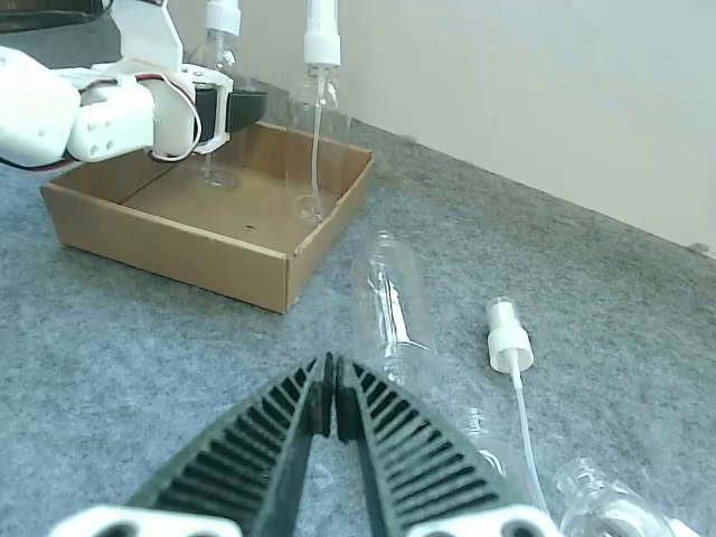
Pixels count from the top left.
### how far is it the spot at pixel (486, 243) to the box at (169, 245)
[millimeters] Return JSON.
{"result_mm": 218}

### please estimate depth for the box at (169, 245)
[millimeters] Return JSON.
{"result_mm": 276}

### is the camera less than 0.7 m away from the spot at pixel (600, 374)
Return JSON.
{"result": true}

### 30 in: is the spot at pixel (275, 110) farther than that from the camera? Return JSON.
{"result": false}

